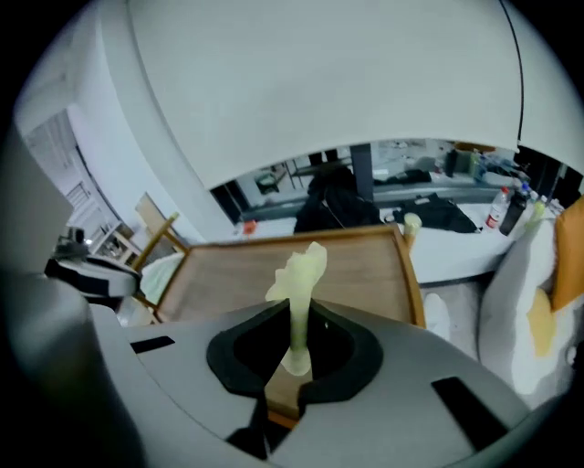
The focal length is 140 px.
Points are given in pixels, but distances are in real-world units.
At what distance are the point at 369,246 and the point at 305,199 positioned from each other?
72.1cm

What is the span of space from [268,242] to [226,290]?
0.464ft

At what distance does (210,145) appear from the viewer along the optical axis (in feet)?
1.805

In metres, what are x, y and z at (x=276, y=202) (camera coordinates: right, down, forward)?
(-0.160, -0.235, 1.040)

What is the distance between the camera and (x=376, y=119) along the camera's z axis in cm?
34.3

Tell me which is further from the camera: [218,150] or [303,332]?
[218,150]

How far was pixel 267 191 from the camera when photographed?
1576 millimetres

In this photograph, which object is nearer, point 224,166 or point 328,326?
point 328,326

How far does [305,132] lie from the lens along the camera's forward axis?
1.446 ft

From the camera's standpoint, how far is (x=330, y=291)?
19.6cm

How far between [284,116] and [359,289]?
571 millimetres

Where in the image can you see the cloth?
(301, 270)

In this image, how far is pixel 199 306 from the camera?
0.261 meters

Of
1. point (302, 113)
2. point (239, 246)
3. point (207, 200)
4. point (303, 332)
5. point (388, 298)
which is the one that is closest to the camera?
point (303, 332)

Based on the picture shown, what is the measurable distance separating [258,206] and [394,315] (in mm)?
1143

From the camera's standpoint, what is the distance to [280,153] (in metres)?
0.516

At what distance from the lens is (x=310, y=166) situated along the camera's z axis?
1.401m

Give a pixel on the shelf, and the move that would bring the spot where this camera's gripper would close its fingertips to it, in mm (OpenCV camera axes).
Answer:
(365,264), offset (113, -3, 95)

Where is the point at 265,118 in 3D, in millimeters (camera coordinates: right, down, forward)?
(-124, -435, 429)
